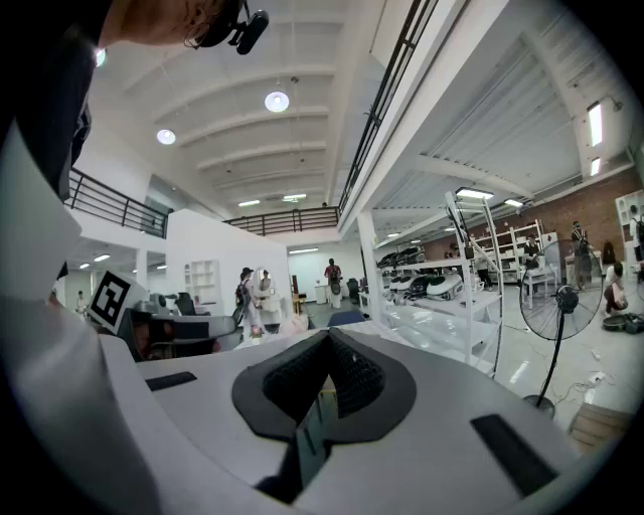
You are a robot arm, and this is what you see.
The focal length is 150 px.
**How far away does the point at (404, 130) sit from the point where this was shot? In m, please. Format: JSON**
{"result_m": 1.23}

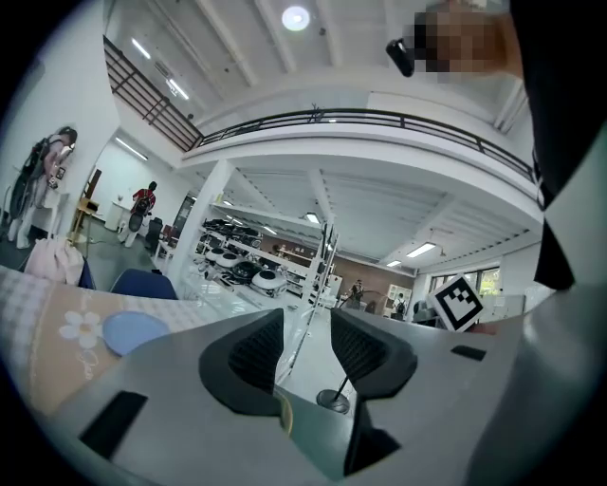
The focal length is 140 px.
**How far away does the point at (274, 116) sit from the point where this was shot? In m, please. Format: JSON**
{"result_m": 2.41}

